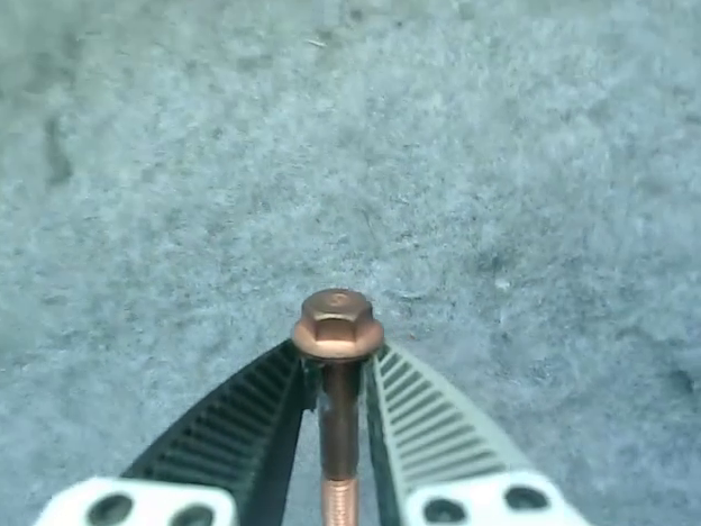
**Question:** Along the viewing direction, how far away is the spot at x=29, y=259? Report lengths in mm.
**Answer:** 211 mm

**Question:** Which is closer to the camera if you compare the spot at x=647, y=244 and the copper bolt at x=336, y=366?
**Answer:** the copper bolt at x=336, y=366

**Question:** Estimate depth: the spot at x=134, y=281. Report lengths in mm.
**Answer:** 204 mm

**Question:** What's the distance to the spot at x=448, y=132 from the camera position? Report lengths in mm.
**Answer:** 185 mm

